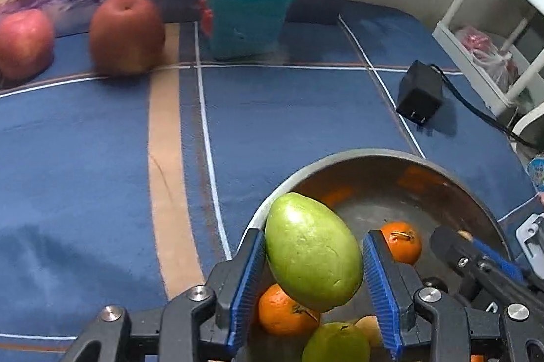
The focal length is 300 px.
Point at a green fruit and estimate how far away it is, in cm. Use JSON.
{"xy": [314, 255], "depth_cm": 10.9}
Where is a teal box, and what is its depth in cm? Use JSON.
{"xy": [246, 6], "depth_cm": 24.2}
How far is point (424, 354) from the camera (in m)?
0.064
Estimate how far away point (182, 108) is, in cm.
23.5
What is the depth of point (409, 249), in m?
0.193
